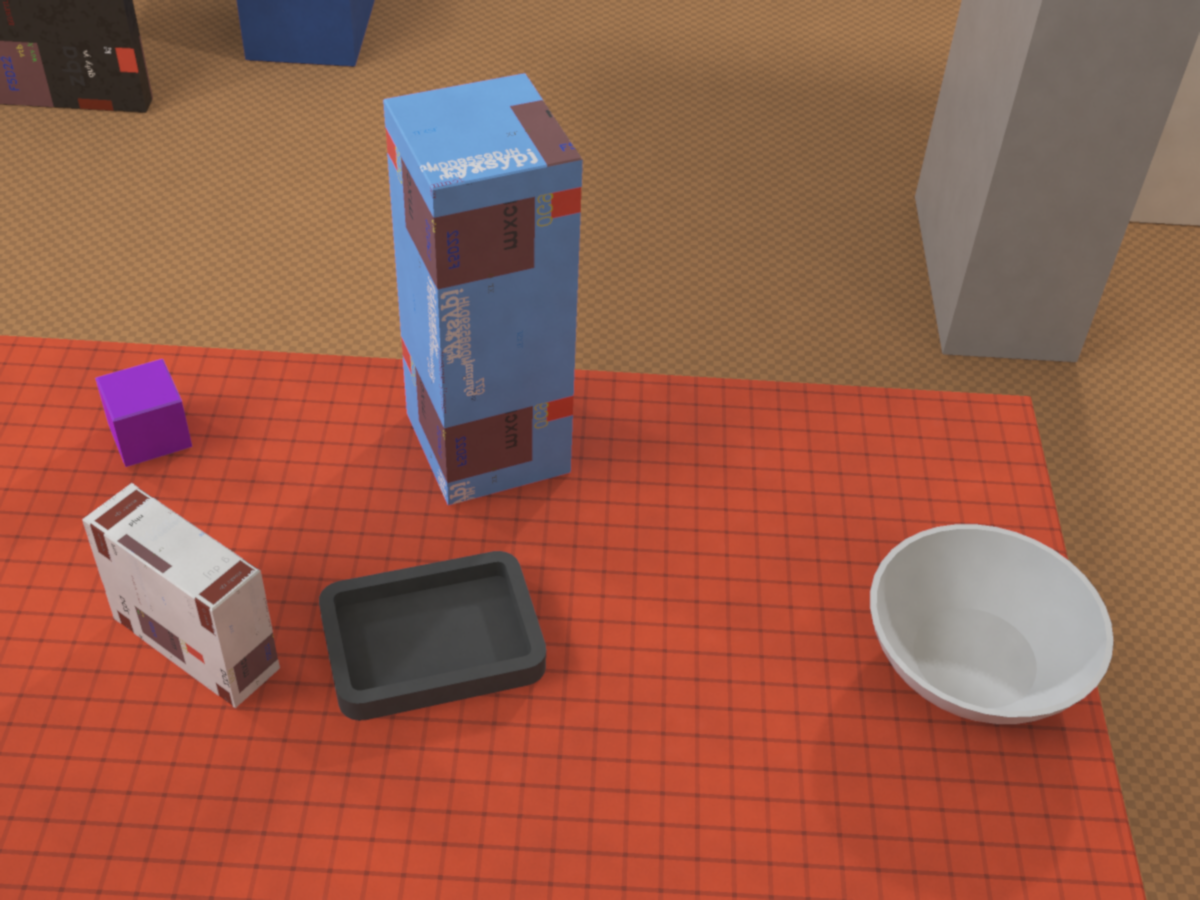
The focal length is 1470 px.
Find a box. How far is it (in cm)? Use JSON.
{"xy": [486, 281], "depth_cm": 68.3}
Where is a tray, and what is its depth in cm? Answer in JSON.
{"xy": [431, 635], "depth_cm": 72.0}
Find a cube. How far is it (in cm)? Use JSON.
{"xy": [144, 412], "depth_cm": 77.2}
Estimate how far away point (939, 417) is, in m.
0.845
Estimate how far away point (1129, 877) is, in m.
0.648
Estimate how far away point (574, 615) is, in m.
0.736
